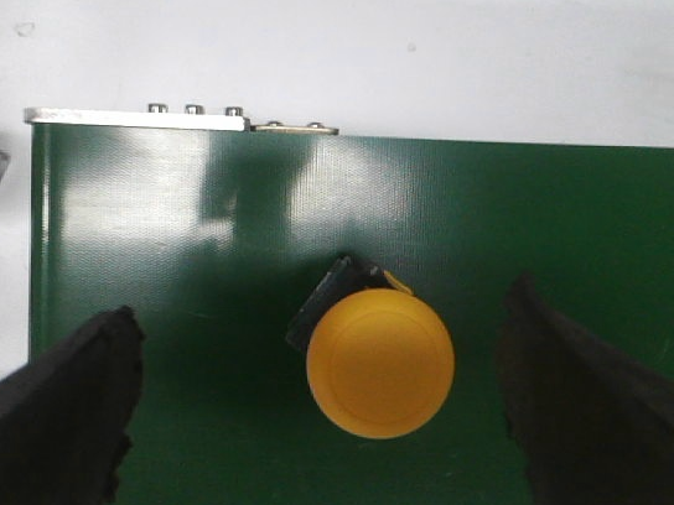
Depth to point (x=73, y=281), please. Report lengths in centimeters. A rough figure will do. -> about 22 centimeters
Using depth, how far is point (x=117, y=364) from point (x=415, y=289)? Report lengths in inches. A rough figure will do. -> about 6 inches
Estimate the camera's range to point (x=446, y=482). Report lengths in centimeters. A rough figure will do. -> about 24 centimeters
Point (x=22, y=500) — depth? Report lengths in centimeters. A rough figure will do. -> about 8 centimeters
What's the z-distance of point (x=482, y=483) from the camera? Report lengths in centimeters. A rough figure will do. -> about 24 centimeters
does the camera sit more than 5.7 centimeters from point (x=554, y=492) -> yes
